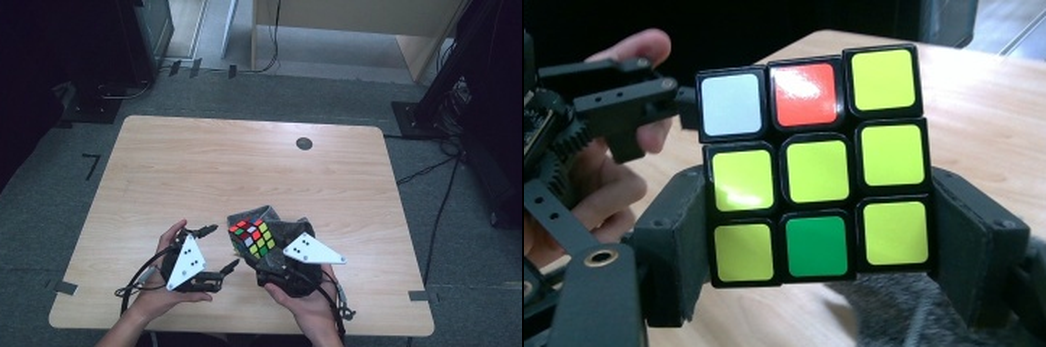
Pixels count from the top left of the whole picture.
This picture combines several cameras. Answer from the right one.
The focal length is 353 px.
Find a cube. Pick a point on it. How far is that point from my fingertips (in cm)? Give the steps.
Where the fingertips would meet: at (812, 187), depth ~ 11.2 cm
Cube: at (815, 168), depth ~ 9.1 cm
Ahead = object depth - fingertip depth = 9.1 - 11.2 = -2.1 cm
Right of the fingertips ~ -0.1 cm
Down from the fingertips ~ -0.6 cm
Total distance = sqrt(ahead**2 + right**2 + down**2) = sqrt((-2.1)**2 + (-0.1)**2 + (-0.6)**2) = 2.2 cm
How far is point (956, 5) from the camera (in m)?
1.65
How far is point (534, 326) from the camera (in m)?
0.07
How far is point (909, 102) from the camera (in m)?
0.09
